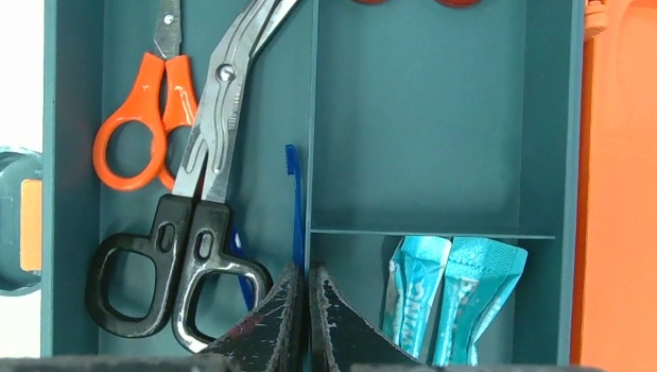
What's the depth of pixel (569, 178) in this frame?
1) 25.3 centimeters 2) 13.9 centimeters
2
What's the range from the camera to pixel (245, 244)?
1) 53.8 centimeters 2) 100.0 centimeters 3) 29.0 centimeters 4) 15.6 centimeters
4
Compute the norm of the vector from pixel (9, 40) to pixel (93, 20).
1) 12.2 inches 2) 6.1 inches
2
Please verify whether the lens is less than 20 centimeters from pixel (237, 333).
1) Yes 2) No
1
